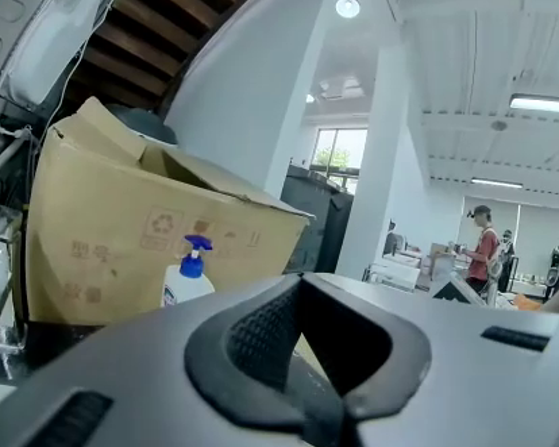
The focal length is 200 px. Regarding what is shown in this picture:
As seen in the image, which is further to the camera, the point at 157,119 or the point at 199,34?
the point at 199,34

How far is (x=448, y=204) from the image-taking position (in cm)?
462.9

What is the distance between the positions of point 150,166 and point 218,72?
99.9 cm

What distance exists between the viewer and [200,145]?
1.112 meters

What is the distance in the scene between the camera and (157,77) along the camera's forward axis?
141.2cm

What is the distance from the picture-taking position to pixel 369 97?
4413mm

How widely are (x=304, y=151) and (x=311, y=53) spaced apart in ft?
16.638

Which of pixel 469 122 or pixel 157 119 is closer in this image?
pixel 157 119

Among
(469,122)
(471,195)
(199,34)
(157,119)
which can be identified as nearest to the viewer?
(157,119)

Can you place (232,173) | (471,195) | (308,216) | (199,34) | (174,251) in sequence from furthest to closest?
(471,195) → (199,34) → (232,173) → (308,216) → (174,251)

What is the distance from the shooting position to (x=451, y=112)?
2007mm

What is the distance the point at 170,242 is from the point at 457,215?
652.5cm

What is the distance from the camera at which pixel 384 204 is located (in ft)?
4.018

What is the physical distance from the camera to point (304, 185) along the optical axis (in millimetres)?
1058

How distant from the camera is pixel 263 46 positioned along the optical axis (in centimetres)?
86.6

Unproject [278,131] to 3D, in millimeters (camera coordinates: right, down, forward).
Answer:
(-6, -343, 710)

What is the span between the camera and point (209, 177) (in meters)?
0.485

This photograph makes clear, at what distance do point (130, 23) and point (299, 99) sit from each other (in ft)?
5.137

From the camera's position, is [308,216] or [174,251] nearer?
[174,251]

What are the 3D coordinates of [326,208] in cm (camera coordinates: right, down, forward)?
(29.8, -9.1, 128.7)

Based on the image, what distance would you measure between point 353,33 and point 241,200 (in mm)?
4421

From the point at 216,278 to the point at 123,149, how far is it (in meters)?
0.557

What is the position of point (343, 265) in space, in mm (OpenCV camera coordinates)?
(436, 299, 1387)
